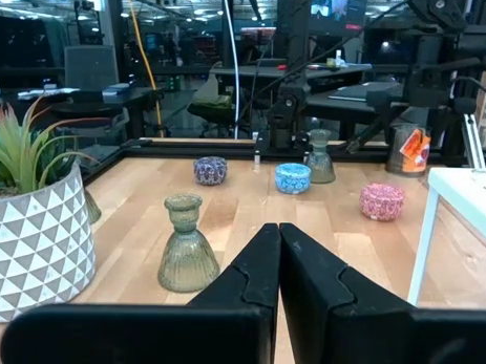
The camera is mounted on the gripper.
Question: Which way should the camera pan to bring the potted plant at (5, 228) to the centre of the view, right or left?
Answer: Left.

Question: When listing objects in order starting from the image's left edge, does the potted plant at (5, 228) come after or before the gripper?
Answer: Before.

